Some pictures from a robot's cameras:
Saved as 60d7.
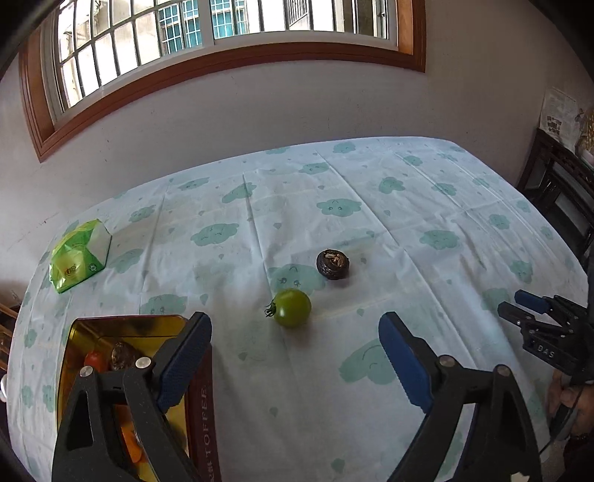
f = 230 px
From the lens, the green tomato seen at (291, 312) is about twenty centimetres away.
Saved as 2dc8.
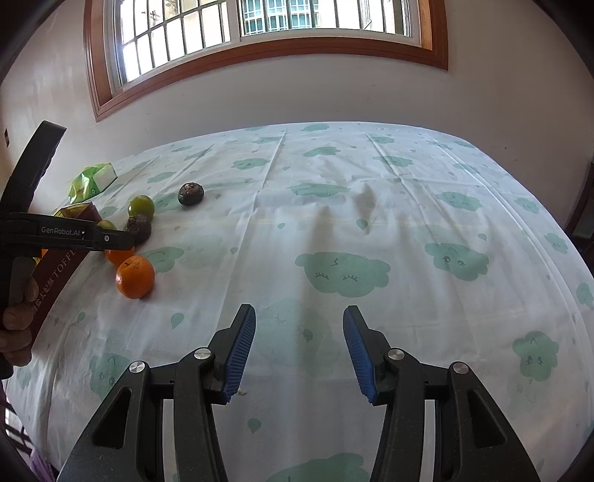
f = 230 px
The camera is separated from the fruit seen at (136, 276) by fifteen centimetres.
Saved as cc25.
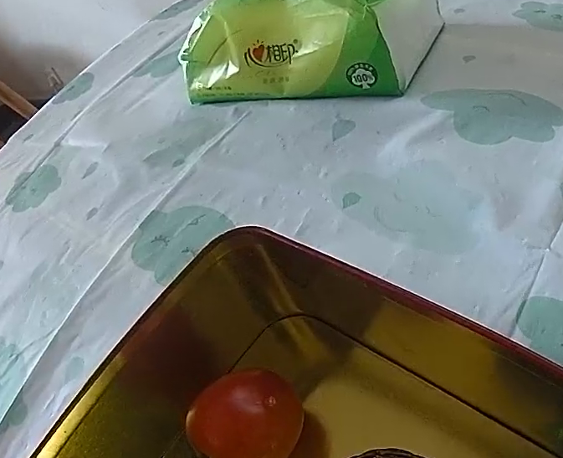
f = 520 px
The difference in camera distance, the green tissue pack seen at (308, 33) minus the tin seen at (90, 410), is twelve centimetres.
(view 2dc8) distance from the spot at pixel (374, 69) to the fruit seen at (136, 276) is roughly eighty-five centimetres
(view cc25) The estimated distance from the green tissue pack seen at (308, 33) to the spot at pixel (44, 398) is twenty-one centimetres.
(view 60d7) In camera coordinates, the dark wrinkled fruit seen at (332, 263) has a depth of twenty-four centimetres.
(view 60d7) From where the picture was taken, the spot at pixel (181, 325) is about eighteen centimetres away.
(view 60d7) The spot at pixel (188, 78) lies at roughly forty-seven centimetres from the camera.
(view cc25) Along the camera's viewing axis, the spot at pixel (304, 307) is sixteen centimetres out.
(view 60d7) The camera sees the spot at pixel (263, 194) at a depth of thirty-seven centimetres.
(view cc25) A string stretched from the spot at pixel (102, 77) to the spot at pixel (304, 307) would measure thirty-eight centimetres.
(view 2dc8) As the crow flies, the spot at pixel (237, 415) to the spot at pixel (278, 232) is sixteen centimetres.
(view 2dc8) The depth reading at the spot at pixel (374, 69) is fifty-six centimetres.
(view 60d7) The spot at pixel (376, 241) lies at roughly twenty-eight centimetres from the camera.
